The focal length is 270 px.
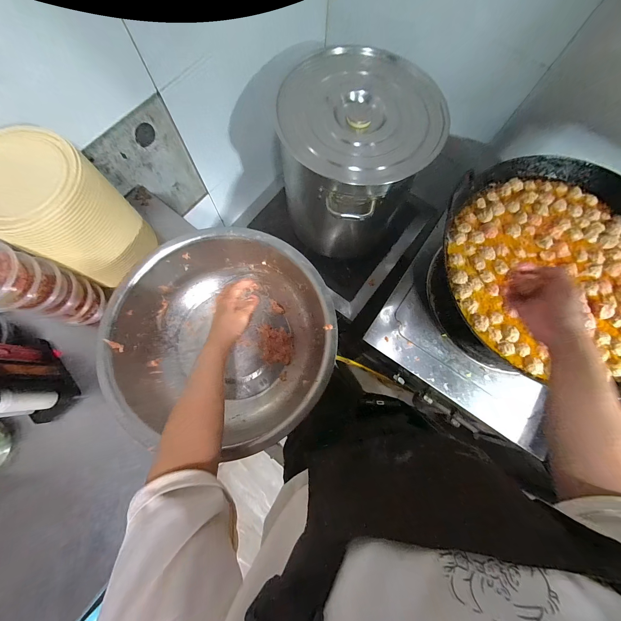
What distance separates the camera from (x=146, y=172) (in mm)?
634

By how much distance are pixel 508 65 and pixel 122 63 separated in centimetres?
84.8

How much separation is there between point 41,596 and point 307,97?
1.062 meters

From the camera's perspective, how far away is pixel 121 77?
49.7 cm

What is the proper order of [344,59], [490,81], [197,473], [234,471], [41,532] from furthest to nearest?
1. [234,471]
2. [490,81]
3. [344,59]
4. [41,532]
5. [197,473]

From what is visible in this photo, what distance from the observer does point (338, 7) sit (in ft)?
2.513

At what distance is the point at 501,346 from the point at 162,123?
83.2cm

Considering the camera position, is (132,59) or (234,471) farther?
(234,471)

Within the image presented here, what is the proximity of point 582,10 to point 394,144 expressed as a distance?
15.27 inches

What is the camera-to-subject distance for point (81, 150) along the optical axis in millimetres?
503

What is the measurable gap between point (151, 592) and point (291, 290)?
0.427 m

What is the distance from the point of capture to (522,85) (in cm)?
64.5

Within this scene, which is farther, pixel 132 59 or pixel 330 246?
pixel 330 246

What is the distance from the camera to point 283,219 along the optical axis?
106.6 cm

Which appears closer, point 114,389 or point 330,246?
point 114,389

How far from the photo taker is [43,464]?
0.483 m

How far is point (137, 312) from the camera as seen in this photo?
479 millimetres

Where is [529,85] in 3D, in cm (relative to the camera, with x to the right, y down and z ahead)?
(51.5, -52.8, 63.5)

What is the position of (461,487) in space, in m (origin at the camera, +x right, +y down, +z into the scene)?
(0.144, 0.168, 0.257)

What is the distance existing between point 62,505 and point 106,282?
40.9 cm

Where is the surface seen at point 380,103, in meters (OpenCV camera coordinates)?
(0.167, -0.491, 0.640)

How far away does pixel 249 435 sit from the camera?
0.469 meters

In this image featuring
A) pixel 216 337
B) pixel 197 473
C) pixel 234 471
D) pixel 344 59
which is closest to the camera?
pixel 197 473
